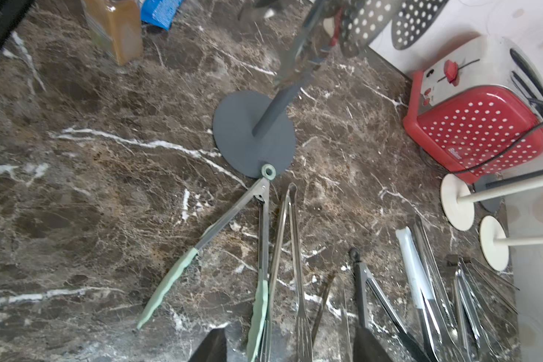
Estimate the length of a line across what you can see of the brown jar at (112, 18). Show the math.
Physical size ≈ 6.0 cm
Opposite edges: (88, 25), (140, 12)
Size in pixels = √((140 - 88)² + (25 - 12)²) = 54 px
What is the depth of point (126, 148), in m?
0.308
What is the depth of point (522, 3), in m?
0.494
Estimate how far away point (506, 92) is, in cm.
44.5
